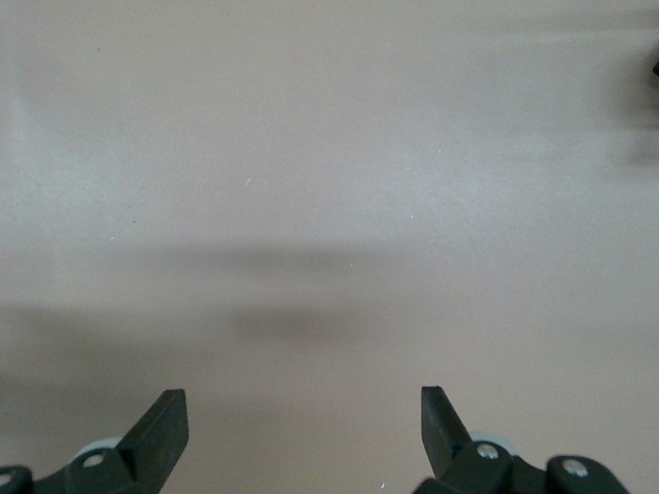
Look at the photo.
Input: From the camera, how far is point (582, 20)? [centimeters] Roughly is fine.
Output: 41 centimeters
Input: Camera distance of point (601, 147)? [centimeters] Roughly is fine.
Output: 42 centimeters
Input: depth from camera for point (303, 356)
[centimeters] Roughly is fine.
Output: 48 centimeters
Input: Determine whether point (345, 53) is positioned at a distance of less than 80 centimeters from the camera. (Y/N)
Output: Y
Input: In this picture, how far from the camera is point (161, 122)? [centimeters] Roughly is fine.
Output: 47 centimeters
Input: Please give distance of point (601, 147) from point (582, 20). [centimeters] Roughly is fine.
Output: 13 centimeters
